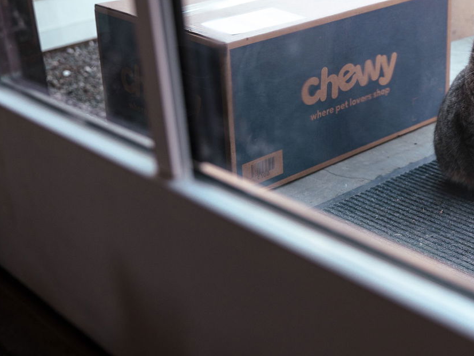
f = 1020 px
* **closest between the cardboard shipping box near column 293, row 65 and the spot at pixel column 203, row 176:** spot at pixel column 203, row 176
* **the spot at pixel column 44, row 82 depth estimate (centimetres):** 163
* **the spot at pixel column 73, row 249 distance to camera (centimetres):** 158
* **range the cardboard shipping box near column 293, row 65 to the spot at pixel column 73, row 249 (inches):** 24
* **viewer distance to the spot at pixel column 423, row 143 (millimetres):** 2228
